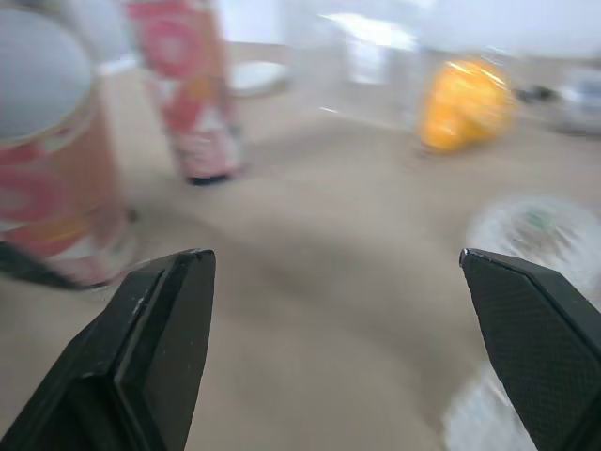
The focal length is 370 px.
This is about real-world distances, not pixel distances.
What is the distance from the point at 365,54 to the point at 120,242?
1.136 ft

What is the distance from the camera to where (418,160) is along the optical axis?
35.5 centimetres

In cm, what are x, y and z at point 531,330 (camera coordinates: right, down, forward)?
(4.5, 2.0, 7.1)

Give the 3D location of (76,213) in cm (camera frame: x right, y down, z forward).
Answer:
(-12.8, -0.7, 20.7)

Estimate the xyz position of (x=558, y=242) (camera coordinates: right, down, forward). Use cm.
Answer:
(15.5, 1.0, 21.8)

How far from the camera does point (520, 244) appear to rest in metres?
0.223

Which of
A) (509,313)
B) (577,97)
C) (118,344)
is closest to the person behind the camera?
(118,344)

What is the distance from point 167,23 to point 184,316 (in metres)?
0.243

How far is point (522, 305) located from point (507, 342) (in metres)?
0.011

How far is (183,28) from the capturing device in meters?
0.252

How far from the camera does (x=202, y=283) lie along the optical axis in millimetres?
87

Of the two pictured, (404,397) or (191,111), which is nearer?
(404,397)

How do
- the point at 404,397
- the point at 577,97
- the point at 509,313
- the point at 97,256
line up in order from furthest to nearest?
the point at 577,97 → the point at 97,256 → the point at 404,397 → the point at 509,313

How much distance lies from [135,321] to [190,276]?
0.060 feet

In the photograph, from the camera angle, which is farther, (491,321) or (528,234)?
(528,234)

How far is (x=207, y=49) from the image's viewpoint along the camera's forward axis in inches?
10.61

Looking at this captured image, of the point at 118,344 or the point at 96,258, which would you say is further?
the point at 96,258

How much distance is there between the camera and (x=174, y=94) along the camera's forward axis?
0.904 feet

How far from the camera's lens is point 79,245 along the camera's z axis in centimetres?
22.3

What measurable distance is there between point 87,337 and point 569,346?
0.260 ft

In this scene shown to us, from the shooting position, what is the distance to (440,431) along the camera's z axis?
0.159 m

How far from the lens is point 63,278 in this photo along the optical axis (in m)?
0.251
